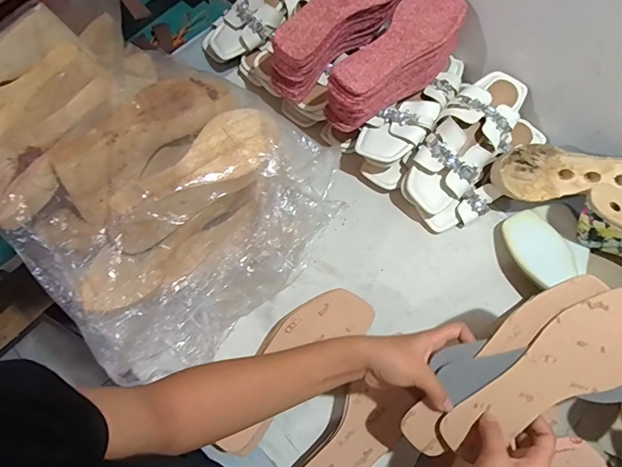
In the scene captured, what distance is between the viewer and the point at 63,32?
600 millimetres

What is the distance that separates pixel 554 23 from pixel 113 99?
56.5 centimetres

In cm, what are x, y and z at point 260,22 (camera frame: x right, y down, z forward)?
(-8.6, -35.2, 72.8)

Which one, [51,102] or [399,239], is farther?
[399,239]

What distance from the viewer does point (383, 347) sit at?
1.291 ft

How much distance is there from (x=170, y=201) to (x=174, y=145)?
8.2 centimetres

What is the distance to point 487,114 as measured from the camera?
24.45 inches

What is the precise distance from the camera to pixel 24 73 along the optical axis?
518 mm

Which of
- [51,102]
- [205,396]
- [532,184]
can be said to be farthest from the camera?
[532,184]

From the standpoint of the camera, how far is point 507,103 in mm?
653

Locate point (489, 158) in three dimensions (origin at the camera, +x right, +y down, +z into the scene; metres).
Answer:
(0.262, -0.108, 0.626)

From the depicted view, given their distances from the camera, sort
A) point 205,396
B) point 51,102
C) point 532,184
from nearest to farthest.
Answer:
1. point 205,396
2. point 51,102
3. point 532,184

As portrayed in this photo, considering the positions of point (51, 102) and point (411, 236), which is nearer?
point (51, 102)

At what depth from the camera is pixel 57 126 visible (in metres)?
0.482

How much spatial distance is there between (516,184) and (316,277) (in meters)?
0.316

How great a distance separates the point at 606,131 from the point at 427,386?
0.478 meters

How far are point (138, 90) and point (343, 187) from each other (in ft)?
1.056

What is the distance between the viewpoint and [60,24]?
58.9cm

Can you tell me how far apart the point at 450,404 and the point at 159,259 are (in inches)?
13.88

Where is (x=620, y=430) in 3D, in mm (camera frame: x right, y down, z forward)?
(378, 241, 503)

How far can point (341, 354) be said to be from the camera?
0.393 metres

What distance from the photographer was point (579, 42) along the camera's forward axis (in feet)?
1.841
